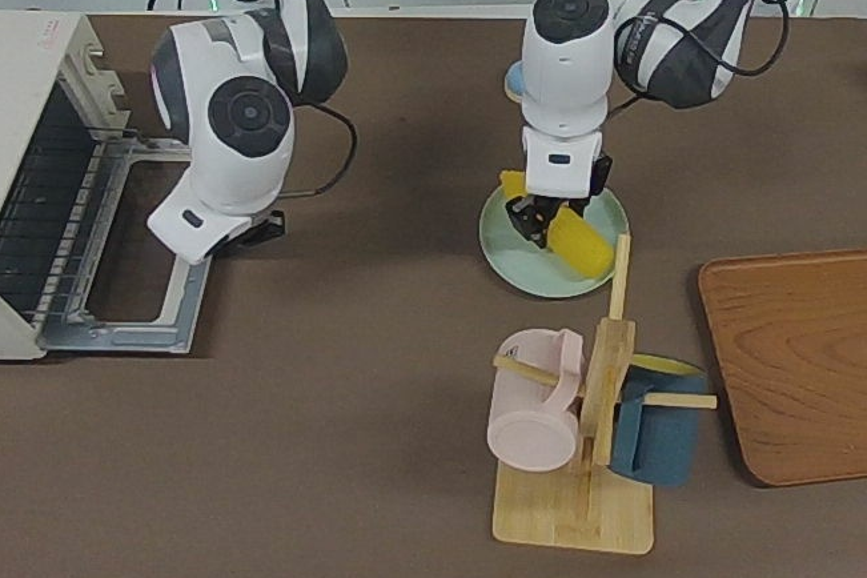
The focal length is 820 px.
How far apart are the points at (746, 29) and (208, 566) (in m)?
0.735
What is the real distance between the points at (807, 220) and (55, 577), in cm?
91.6
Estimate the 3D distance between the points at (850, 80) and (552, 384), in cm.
74.3
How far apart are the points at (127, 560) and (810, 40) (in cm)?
109.2
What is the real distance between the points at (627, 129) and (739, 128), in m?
0.156
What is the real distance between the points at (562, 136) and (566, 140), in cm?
0.6
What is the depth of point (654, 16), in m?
0.764
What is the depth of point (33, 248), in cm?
97.1
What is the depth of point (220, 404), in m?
0.892
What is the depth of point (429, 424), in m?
0.883
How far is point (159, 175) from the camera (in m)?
1.052
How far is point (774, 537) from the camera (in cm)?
82.1
